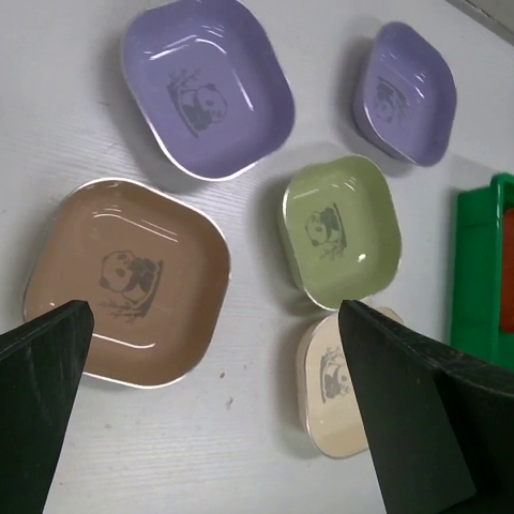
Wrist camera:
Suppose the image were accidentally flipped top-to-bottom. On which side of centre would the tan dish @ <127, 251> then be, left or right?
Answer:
left
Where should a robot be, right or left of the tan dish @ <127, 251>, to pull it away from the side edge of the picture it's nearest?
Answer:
right
